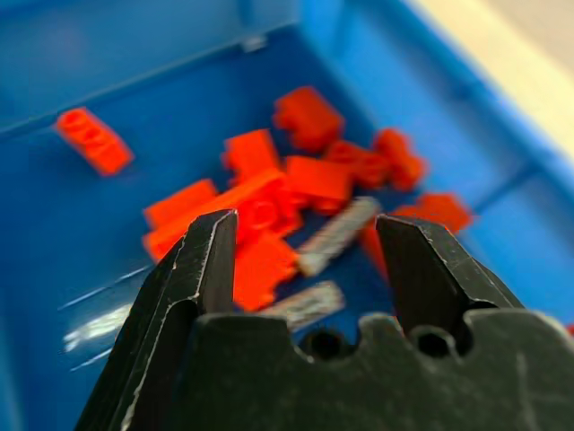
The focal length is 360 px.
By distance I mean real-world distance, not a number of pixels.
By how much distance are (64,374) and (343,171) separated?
0.484ft

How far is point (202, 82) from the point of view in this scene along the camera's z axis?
0.673 feet

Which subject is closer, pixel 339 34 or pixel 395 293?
pixel 395 293

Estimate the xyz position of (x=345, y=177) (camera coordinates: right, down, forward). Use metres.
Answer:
(0.030, -0.018, 0.169)

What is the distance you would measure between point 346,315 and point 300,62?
0.15m

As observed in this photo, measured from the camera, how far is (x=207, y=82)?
0.673 feet

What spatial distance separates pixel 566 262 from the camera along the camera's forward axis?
0.417ft

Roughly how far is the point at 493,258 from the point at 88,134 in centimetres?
19.7

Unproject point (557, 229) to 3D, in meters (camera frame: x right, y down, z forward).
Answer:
(0.098, 0.005, 0.125)

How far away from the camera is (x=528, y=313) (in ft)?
0.20

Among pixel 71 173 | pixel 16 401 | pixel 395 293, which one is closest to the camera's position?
pixel 395 293

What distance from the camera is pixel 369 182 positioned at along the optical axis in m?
0.17

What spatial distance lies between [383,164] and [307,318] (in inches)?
3.27

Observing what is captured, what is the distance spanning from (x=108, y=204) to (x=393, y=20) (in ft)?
0.52

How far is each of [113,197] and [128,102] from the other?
61 millimetres

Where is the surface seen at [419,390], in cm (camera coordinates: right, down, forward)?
(1.9, 2.5, 5.0)

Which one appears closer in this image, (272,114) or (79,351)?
(79,351)

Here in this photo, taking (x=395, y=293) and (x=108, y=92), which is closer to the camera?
(x=395, y=293)

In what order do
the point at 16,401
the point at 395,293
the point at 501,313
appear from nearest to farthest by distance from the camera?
the point at 501,313, the point at 395,293, the point at 16,401

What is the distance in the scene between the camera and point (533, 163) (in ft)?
0.41

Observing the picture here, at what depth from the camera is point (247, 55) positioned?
21.4 centimetres

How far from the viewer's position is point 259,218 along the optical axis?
15.6 cm

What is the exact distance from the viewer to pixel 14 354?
5.54 inches
